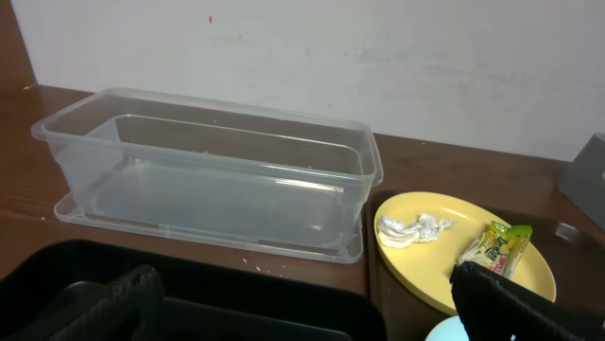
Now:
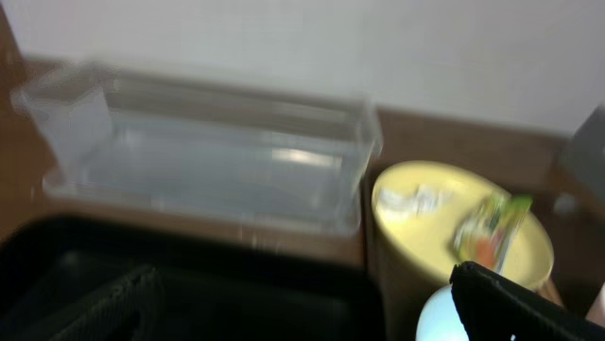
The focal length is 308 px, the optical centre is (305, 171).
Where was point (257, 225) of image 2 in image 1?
[261, 254]
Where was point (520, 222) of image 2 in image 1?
[521, 250]
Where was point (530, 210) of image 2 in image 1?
[531, 240]
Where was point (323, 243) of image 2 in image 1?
[326, 272]
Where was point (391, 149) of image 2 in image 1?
[390, 176]
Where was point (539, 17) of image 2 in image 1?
[529, 52]
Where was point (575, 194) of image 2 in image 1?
[575, 223]
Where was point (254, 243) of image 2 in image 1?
[258, 270]
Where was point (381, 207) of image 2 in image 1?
[382, 236]
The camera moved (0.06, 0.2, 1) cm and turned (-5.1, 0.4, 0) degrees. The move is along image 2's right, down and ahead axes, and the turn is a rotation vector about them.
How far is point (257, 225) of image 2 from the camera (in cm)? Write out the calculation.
Match in image 1: (261, 254)
Lens distortion: small
With the camera's turn undone = (261, 254) rotated by (5.1, -0.4, 0) degrees = (260, 225)
Shift in x = 260 - 257 = 3 px, too small to triangulate
Estimated depth ~ 30.9 cm
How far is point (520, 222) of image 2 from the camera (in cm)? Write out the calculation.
Match in image 1: (521, 250)
Lens distortion: small
With the camera's turn undone = (521, 250) rotated by (5.1, -0.4, 0) degrees = (514, 221)
Shift in x = 514 - 520 = -6 px, too small to triangulate
Estimated depth ~ 33.1 cm
